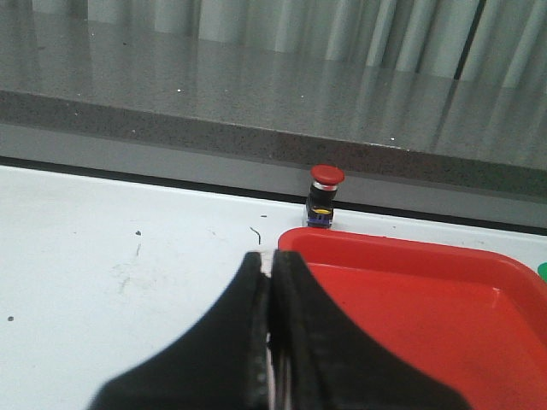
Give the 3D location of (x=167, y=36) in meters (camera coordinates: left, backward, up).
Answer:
(0.263, -1.036, 0.368)

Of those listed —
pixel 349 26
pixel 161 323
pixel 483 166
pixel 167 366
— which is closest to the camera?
pixel 167 366

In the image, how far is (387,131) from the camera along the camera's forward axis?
0.576 meters

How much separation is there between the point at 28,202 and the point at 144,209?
121 millimetres

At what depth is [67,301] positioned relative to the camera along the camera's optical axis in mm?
339

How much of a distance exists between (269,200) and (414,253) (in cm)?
20.2

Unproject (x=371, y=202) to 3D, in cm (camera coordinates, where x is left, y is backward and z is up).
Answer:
(-13.1, -56.5, -2.2)

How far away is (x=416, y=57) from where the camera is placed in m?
1.126

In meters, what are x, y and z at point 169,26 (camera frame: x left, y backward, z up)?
(0.268, -1.079, 0.407)

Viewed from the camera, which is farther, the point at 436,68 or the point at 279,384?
the point at 436,68

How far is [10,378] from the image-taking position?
0.271m

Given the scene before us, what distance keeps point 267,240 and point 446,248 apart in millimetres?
190

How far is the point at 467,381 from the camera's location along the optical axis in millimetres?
324

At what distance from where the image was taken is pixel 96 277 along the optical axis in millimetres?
370

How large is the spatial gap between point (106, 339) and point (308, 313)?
276 mm

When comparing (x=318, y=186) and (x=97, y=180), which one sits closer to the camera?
(x=318, y=186)

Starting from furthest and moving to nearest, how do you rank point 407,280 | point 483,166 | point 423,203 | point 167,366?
point 423,203 > point 483,166 > point 407,280 > point 167,366

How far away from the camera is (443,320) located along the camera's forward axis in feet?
1.263

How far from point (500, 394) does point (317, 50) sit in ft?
3.142

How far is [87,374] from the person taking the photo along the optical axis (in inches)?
11.16

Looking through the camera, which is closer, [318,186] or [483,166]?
[318,186]

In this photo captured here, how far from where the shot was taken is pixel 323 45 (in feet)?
3.643
